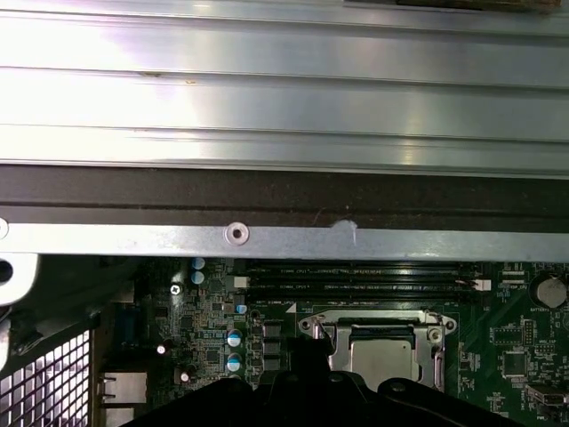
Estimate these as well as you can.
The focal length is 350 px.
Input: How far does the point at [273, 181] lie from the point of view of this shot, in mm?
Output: 74
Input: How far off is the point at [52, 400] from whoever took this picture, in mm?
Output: 149
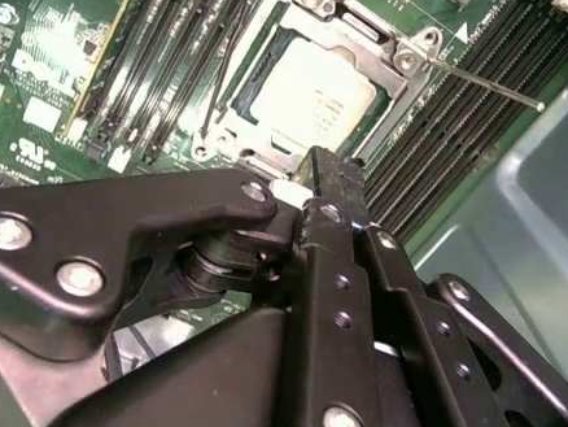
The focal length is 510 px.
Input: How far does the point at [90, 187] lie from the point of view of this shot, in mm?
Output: 87
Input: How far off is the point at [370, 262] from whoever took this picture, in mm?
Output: 117
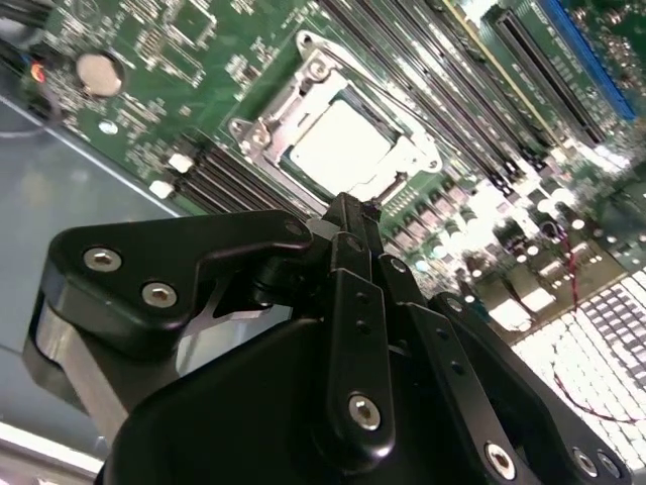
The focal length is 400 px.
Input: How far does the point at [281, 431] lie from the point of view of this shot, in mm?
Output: 62
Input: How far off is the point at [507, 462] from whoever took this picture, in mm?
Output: 66
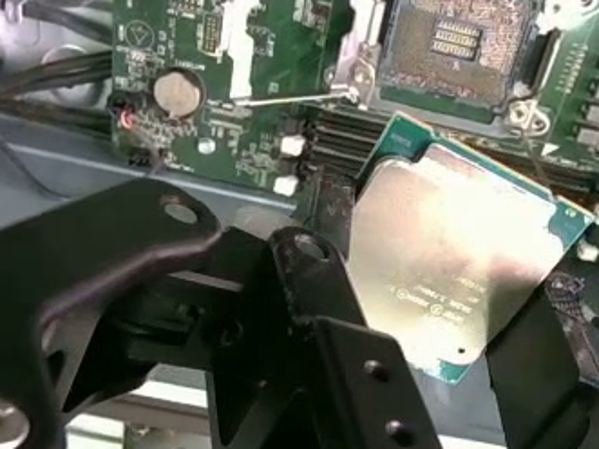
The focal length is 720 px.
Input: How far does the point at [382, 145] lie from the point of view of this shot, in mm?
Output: 136
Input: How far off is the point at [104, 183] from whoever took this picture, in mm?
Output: 342
